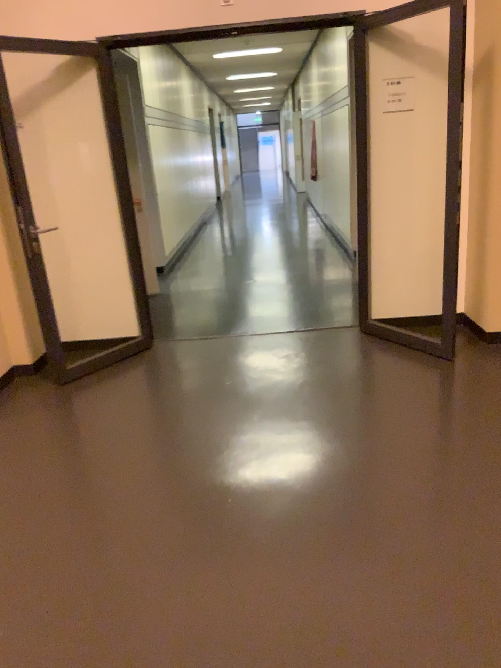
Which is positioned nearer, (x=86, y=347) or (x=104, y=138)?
(x=104, y=138)

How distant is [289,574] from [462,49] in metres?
3.07

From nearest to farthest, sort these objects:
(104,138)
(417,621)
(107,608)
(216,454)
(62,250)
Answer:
(417,621)
(107,608)
(216,454)
(104,138)
(62,250)

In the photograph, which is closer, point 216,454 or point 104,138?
point 216,454

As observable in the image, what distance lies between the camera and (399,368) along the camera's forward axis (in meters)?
3.62

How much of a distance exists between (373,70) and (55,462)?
316 cm

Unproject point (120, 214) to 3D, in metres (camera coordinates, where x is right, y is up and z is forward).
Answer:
(-0.95, 0.83, 4.10)

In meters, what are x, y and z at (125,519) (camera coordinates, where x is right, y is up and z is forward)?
(-0.52, -0.81, 2.35)

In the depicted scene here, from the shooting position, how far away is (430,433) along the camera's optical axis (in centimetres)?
281

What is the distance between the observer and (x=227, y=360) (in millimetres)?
4004

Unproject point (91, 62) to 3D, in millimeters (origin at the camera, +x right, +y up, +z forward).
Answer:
(-1073, 1793, 3787)

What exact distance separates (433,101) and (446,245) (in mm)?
1105

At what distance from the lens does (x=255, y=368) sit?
3.83 metres

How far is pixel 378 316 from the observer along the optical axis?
439 centimetres

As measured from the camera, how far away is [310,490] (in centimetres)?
243

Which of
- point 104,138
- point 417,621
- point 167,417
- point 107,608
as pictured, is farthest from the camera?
point 104,138

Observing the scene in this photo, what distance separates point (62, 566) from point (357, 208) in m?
3.00

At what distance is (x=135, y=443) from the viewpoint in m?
2.96

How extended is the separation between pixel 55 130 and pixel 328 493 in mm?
3131

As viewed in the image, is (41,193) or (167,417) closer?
(167,417)

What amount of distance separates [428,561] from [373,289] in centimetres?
257

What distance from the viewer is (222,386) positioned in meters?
3.59

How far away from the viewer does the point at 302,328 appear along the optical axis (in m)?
4.51
